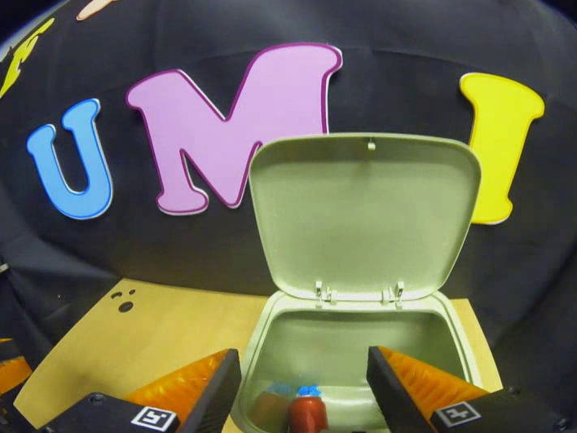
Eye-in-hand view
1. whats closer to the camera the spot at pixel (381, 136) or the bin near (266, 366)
The spot at pixel (381, 136).
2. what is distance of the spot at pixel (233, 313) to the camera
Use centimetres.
60.4 centimetres.
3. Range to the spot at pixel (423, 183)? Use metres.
0.179 metres.
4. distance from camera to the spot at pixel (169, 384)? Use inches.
3.4 inches.
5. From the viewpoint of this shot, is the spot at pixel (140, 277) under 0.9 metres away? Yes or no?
Yes.
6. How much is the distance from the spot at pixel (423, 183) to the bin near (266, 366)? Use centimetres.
23.7 centimetres.
